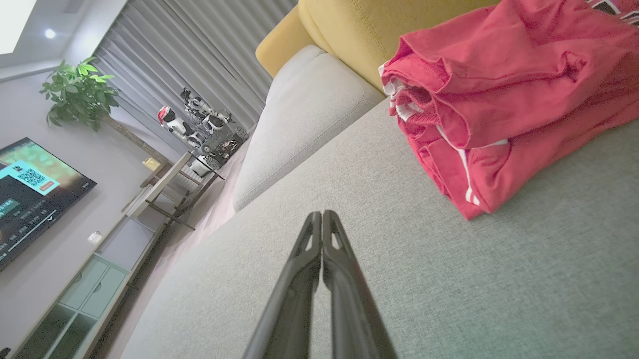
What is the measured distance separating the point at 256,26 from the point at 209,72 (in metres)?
0.89

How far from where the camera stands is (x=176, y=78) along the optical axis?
338.7cm

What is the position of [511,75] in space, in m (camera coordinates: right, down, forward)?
(0.125, -0.081, 0.155)

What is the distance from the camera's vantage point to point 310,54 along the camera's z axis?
5.982ft

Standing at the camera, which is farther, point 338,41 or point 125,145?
point 125,145

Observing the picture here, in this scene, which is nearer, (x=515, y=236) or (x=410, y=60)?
(x=515, y=236)

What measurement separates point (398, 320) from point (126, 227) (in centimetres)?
283.3

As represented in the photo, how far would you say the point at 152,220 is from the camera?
2.54 m

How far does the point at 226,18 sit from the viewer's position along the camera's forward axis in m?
3.09

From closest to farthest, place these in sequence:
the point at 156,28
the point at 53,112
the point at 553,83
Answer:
the point at 553,83 → the point at 53,112 → the point at 156,28

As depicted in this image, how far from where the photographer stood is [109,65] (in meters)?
3.22

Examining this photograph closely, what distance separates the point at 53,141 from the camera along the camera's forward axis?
2.42 metres

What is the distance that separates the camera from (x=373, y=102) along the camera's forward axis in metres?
0.63

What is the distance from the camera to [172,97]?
350.6cm

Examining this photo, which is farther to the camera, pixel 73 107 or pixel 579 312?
pixel 73 107

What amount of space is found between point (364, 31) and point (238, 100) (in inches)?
140.37

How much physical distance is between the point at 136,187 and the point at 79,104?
111.9 centimetres

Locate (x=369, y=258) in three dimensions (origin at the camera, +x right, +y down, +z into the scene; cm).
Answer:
(4.5, 5.3, 22.4)

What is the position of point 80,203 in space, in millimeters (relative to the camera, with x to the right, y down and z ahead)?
(-2337, 41, 2321)

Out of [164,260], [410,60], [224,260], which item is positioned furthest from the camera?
[164,260]

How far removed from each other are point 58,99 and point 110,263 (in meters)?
2.09

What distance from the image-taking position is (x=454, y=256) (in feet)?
0.59

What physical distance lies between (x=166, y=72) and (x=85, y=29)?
3.490 feet
